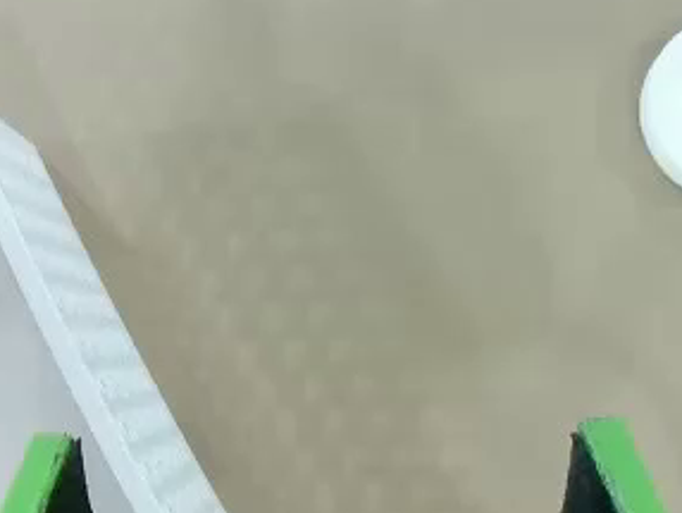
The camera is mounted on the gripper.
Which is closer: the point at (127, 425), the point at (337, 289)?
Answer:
Between the point at (127, 425) and the point at (337, 289), the one closer to the camera is the point at (127, 425).
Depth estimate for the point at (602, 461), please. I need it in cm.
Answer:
The scene depth at the point at (602, 461) is 11.9 centimeters.
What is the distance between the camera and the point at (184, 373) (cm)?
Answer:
Relative to the camera, the point at (184, 373) sits at a depth of 25.3 centimeters.
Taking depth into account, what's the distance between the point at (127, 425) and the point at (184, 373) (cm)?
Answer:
As the crow flies, the point at (127, 425) to the point at (184, 373) is 3.9 centimeters.
